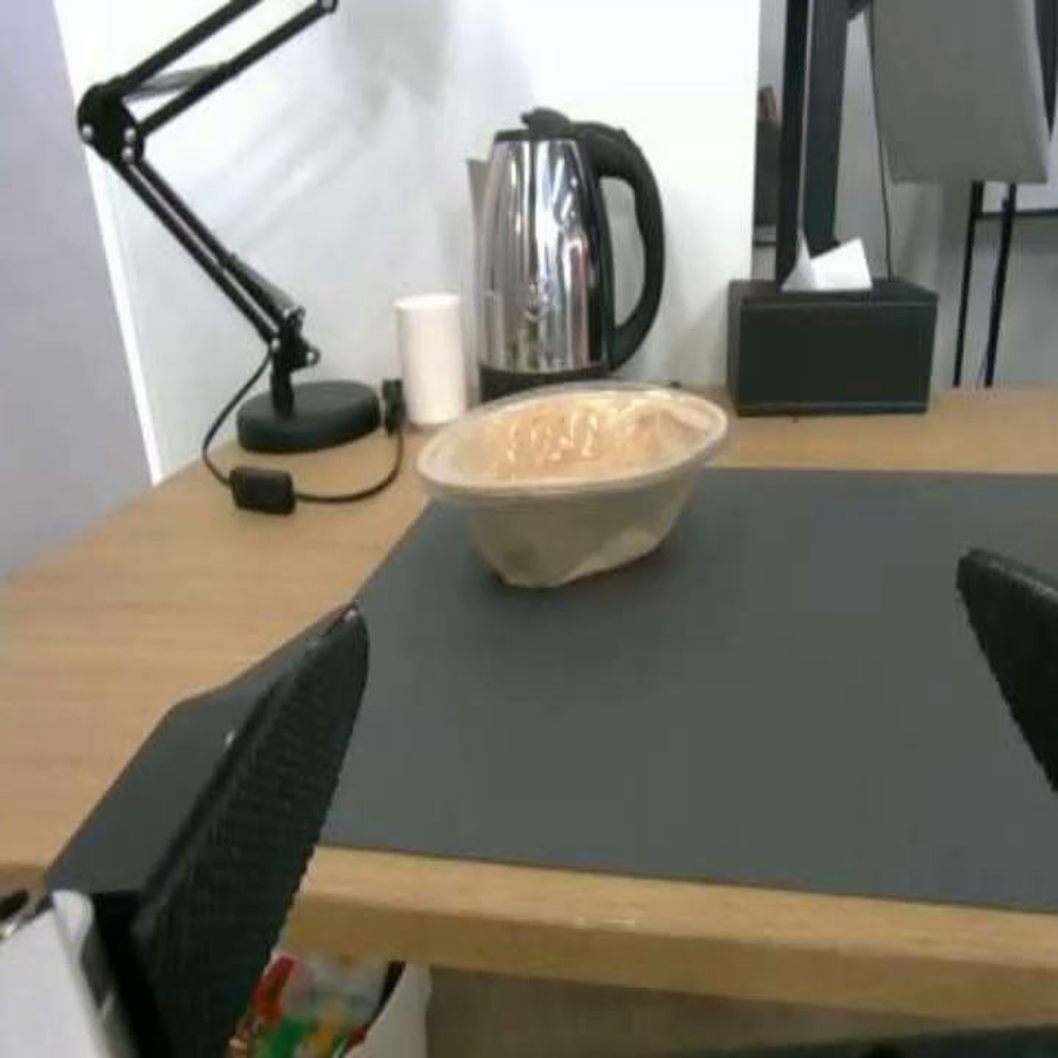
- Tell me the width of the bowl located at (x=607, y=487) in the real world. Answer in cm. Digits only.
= 16.9
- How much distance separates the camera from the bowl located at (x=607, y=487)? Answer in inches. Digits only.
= 15.0
